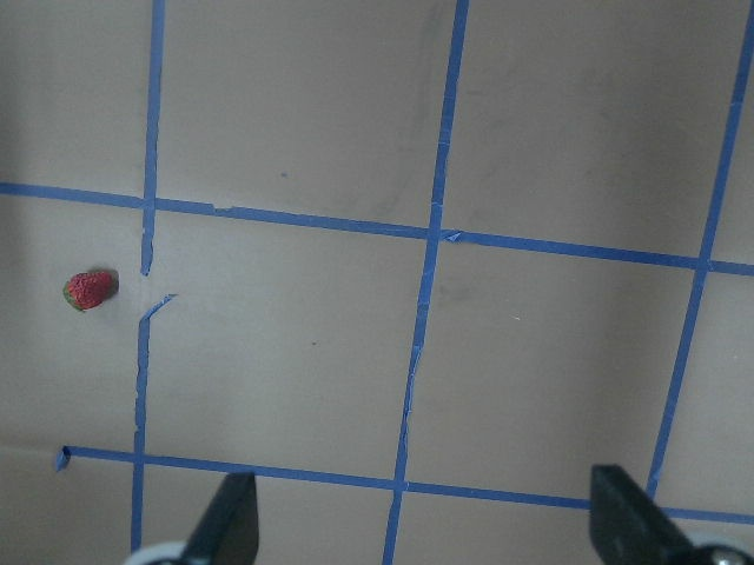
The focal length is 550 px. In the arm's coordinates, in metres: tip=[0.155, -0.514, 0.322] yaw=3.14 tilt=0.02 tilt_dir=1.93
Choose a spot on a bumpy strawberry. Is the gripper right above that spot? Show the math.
Bumpy strawberry: at (87, 288)
Where the gripper would land: (394, 306)
Error right in the picture ≈ -0.256 m
Error up in the picture ≈ 0.026 m
Picture right, in the arm's axes = (cos(yaw), sin(yaw)) = (cos(3.14), sin(3.14)) = (-1.000, 0.002)
Picture up, in the arm's axes = (-sin(yaw), cos(yaw)) = (-0.002, -1.000)
Move = error right × picture right + error up × picture up = -0.256 × (-1.000, 0.002) + 0.026 × (-0.002, -1.000) = (0.256, -0.027) m
Target = tip + move = (0.155, -0.514) + (0.256, -0.027) = (0.411, -0.541) m
Distance to move = √(0.256² + (-0.027)²) = 0.257 m
Lined up (within 0.02 m)? 0.257 ≥ 0.02, so no
